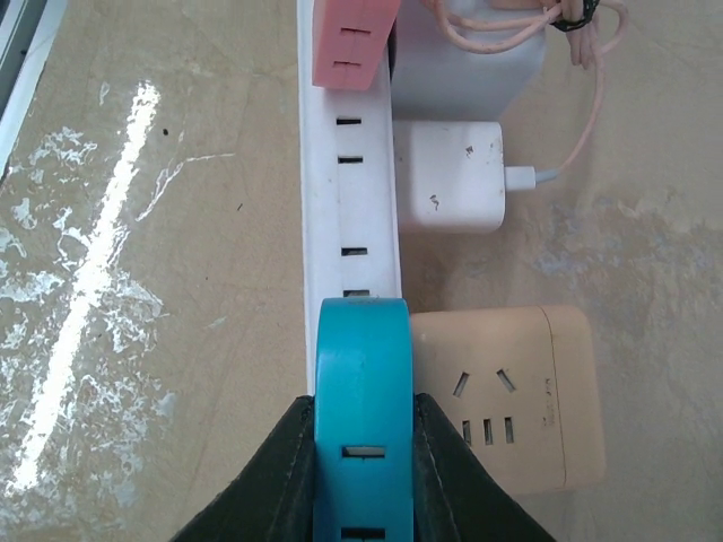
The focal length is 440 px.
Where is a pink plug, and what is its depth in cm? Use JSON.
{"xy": [350, 40], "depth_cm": 12.3}
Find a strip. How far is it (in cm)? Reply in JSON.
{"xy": [348, 192], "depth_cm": 13.6}
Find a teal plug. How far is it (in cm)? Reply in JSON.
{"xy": [362, 384], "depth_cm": 8.6}
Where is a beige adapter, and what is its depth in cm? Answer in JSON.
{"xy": [507, 395], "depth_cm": 13.5}
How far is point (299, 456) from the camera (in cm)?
7.3
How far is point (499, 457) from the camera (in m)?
0.132
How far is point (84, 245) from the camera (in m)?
0.200
